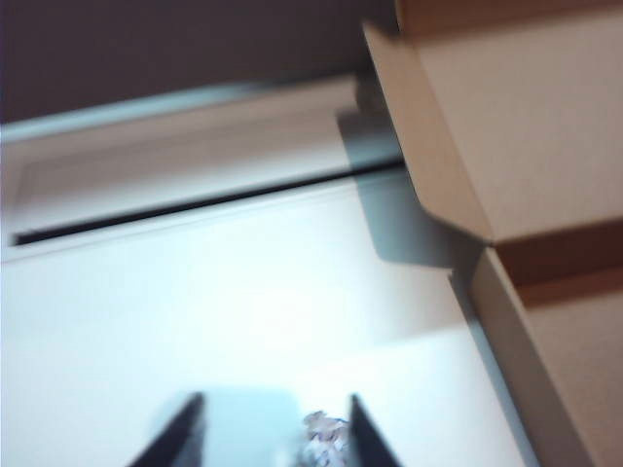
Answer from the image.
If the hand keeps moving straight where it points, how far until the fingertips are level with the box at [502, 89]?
275 mm

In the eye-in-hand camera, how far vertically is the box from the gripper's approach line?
up 14 mm

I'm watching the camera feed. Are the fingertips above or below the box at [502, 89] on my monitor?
below

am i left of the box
yes

